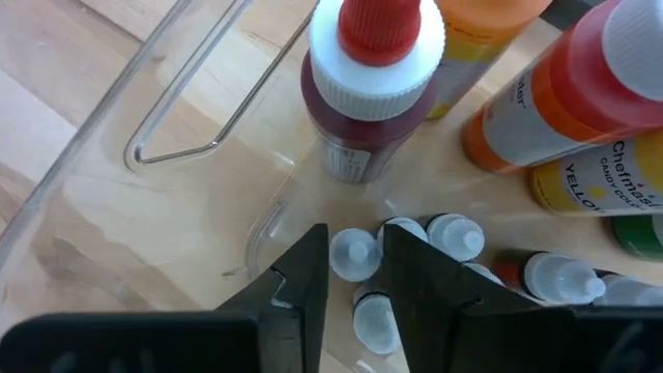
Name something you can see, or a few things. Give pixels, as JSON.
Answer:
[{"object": "clear bin", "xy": [135, 155]}]

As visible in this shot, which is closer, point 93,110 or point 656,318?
point 656,318

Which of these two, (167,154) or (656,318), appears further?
(167,154)

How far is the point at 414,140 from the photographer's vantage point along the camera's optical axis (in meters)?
0.167

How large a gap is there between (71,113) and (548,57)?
21.5 centimetres

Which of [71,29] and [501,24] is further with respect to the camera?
[71,29]

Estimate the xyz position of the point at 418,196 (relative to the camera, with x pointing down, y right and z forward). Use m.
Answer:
(0.005, 0.043, 0.163)

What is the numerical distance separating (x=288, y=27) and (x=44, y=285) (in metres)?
0.179

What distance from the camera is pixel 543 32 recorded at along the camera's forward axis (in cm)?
17.0

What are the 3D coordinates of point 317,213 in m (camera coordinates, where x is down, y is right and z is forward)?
(0.013, -0.006, 0.164)

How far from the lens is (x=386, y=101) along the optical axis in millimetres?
72

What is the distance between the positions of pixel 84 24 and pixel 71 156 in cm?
7.4

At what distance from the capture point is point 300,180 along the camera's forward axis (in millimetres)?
166

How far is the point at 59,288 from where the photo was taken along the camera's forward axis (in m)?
0.163

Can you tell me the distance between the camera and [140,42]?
17.9cm

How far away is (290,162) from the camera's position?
0.550 feet

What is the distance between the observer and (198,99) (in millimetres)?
174

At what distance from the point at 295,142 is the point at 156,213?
78 mm
